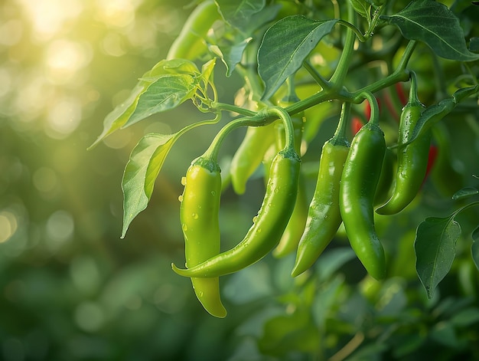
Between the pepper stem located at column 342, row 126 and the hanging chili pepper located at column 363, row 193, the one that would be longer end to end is the hanging chili pepper.
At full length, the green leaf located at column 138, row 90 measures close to 7.0 cm.
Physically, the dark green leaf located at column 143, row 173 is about 5.6 cm in length.
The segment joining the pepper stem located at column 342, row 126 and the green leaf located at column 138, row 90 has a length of 11.4 cm.
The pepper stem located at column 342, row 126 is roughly 0.5 cm across.
